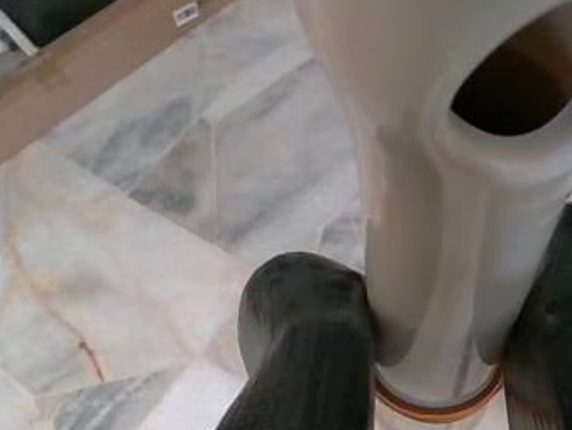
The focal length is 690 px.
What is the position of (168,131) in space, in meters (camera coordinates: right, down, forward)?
(-0.196, -0.142, 1.241)

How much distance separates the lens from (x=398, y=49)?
84mm

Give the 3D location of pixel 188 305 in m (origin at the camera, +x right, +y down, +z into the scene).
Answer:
(-0.136, 0.130, 1.017)

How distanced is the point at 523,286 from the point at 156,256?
3.388 feet

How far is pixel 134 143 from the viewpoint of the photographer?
1245 millimetres

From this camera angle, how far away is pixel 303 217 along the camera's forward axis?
105.7cm

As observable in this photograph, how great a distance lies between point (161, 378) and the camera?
959mm

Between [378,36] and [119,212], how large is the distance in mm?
1108

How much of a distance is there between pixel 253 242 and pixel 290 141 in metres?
0.200

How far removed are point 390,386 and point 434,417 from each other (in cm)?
1.1

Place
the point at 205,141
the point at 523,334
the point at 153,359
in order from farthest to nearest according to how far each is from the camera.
the point at 205,141, the point at 153,359, the point at 523,334

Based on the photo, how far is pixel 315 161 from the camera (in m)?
1.117

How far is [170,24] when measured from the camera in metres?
1.363

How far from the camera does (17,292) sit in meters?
1.116

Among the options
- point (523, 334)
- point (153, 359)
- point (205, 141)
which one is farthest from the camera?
point (205, 141)

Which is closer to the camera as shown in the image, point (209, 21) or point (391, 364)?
point (391, 364)

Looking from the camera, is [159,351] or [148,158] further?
[148,158]

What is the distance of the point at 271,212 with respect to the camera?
3.536ft

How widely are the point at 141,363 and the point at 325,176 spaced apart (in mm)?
387

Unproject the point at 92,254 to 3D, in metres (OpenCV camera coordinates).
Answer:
(-0.294, 0.063, 1.121)

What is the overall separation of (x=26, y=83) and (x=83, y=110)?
0.337 feet

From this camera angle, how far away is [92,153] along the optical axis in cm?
125.7
